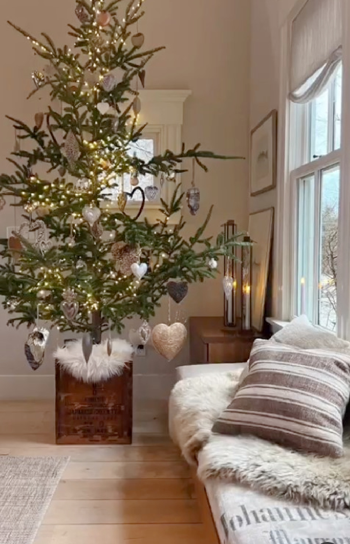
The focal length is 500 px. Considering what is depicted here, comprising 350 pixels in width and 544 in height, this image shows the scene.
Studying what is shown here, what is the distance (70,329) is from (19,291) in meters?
0.37

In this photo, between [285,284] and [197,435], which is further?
[285,284]

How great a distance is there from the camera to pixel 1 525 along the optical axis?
188 cm

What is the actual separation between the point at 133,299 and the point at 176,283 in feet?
0.88

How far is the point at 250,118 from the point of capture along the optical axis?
3.49m

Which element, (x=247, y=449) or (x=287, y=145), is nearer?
(x=247, y=449)

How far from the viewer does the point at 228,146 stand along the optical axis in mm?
3545

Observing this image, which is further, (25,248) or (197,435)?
(25,248)

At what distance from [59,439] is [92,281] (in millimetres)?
880

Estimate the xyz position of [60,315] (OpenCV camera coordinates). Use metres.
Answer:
(-0.59, 0.23, 2.58)

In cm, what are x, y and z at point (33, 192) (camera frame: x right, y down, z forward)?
(-71, -40, 249)

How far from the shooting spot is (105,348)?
270cm

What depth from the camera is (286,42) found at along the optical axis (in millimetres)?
2770

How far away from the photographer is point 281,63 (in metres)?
2.81

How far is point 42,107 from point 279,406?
2.70 meters

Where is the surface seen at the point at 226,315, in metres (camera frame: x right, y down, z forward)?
(0.33, 0.28, 3.17)

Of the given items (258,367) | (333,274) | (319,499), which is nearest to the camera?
(319,499)

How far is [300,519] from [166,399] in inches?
91.6

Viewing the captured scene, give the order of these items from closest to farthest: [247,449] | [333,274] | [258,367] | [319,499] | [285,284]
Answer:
[319,499]
[247,449]
[258,367]
[333,274]
[285,284]

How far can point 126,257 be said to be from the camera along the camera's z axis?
8.01 feet

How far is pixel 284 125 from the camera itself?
2.76 meters

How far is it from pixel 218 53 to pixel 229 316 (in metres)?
1.86

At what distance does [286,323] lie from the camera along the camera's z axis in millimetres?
2658
